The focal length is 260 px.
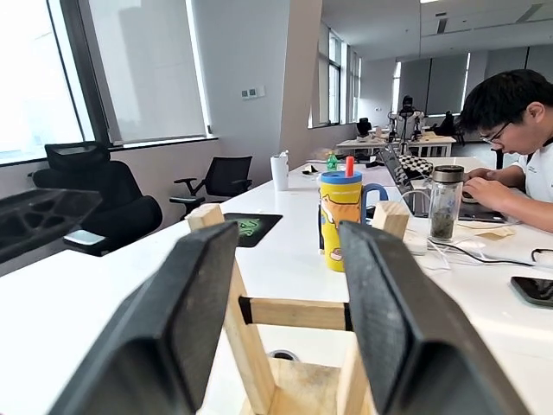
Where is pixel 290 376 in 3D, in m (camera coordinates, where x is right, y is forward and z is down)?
(0.010, 0.281, 0.167)

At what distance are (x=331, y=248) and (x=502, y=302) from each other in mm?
296

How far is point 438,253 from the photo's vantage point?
1.935 ft

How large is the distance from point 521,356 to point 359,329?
1.353 feet

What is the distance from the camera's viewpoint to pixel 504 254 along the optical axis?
0.572 meters

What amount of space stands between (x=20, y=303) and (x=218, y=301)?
2.303 ft

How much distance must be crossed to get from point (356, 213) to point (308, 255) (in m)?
0.182

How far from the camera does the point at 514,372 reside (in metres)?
0.316

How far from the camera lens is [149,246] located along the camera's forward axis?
29.83 inches

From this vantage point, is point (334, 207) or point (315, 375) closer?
point (315, 375)

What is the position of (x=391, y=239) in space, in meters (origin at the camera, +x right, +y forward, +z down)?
(0.031, 0.075, 0.005)

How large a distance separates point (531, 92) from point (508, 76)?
83 millimetres

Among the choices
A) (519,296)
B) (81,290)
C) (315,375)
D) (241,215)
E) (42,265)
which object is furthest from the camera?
(241,215)

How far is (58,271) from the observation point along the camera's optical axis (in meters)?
0.652

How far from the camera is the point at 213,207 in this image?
0.498ft

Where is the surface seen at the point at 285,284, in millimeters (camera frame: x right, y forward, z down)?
(8, 530, 131)

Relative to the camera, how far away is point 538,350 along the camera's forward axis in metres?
0.340

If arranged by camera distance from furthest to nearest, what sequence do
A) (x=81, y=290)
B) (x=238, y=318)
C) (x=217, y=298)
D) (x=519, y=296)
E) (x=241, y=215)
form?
(x=241, y=215)
(x=81, y=290)
(x=519, y=296)
(x=238, y=318)
(x=217, y=298)

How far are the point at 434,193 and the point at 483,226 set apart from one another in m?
0.217

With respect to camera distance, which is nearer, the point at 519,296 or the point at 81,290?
the point at 519,296

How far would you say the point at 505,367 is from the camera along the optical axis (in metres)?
0.323

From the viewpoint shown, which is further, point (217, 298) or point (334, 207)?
point (334, 207)

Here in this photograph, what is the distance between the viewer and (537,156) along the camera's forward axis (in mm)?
781
